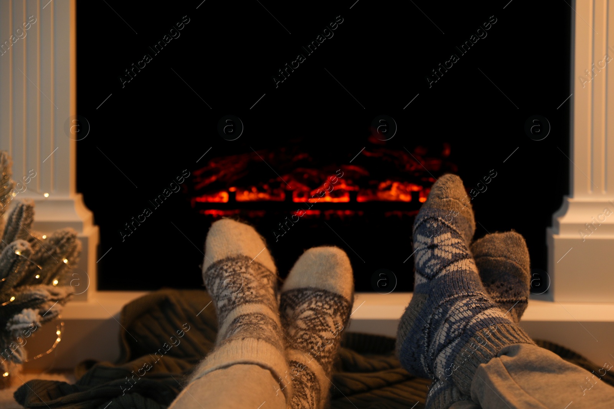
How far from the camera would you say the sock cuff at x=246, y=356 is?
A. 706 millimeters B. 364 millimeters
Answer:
A.
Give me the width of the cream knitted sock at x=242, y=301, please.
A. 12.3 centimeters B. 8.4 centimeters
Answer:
B.
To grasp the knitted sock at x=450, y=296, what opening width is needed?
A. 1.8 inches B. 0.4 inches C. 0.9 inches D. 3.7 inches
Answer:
D.
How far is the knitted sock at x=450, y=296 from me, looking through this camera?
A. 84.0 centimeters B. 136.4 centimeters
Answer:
A.
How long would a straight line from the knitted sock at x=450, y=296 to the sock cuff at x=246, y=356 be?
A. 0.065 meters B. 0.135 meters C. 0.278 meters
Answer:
C.
